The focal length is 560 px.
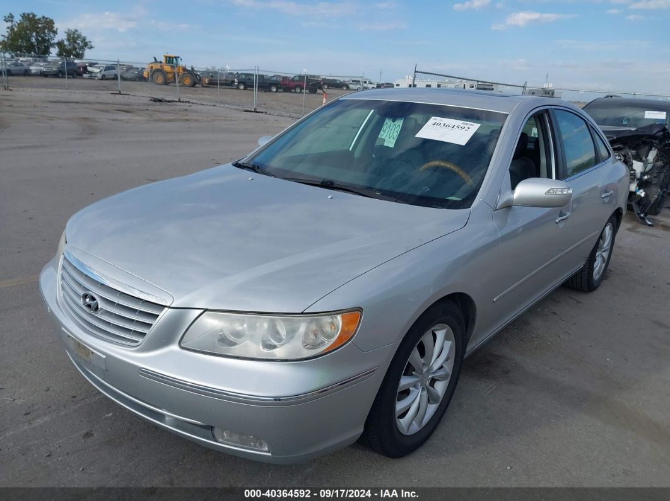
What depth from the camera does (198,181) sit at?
3459 millimetres

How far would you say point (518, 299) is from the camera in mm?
3516

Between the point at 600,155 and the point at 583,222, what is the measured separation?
2.91 ft

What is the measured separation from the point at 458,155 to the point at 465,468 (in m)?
1.71

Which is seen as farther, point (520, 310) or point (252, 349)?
point (520, 310)

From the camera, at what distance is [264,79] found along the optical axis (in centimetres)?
2998

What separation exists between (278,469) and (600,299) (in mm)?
3696

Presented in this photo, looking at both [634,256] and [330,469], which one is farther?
[634,256]

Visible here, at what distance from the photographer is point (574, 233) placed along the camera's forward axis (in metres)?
4.11

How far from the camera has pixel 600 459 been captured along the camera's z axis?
281 centimetres

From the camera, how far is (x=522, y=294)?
3.56 m

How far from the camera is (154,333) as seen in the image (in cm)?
214

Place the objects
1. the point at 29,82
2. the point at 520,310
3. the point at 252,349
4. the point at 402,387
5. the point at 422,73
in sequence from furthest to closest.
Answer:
the point at 29,82 → the point at 422,73 → the point at 520,310 → the point at 402,387 → the point at 252,349

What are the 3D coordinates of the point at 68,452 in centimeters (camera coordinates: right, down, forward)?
(-122, 92, 255)

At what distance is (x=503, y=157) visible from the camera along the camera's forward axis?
321 cm

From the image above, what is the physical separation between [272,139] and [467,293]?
81.4 inches

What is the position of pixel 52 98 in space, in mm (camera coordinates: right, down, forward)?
(-11011, -5930, 21734)

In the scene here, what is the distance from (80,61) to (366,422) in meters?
37.8

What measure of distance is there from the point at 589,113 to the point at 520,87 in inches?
402

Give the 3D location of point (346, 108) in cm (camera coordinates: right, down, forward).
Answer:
(8, -103, 405)

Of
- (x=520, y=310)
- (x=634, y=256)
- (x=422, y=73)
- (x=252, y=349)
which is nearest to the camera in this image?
(x=252, y=349)

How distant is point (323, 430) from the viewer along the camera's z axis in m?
2.15

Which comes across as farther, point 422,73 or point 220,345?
point 422,73
